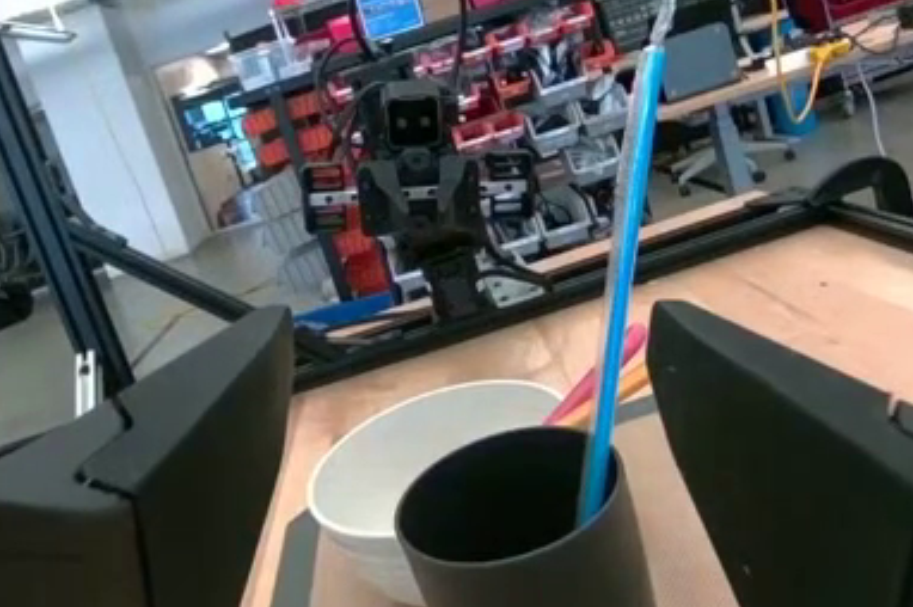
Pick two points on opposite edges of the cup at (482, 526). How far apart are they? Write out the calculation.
Physical size ≈ 8.0 cm
Edge pixels: (397, 526), (636, 526)
Size in the image = 636 − 397 = 239 px
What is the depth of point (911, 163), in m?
3.455
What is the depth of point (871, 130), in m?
3.818
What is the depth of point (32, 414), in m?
3.784
